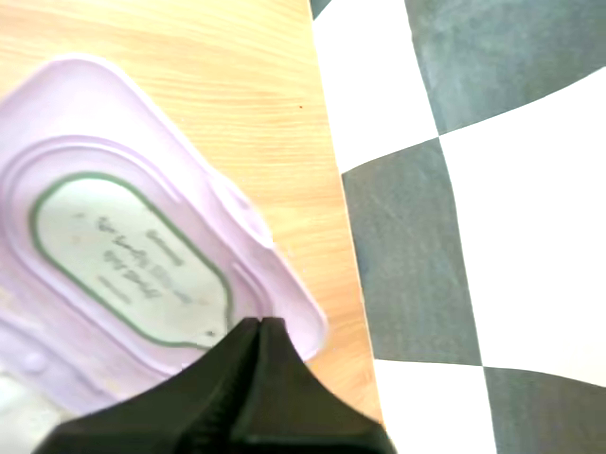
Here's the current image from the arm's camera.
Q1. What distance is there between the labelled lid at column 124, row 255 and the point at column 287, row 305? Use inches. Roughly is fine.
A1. 4in

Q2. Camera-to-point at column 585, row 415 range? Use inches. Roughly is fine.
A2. 7in

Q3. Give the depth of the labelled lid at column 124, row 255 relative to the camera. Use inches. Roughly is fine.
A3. 7in

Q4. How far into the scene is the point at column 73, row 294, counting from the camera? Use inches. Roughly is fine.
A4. 7in

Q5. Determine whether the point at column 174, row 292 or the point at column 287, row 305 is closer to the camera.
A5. the point at column 174, row 292

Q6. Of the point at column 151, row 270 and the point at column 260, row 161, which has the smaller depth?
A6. the point at column 151, row 270

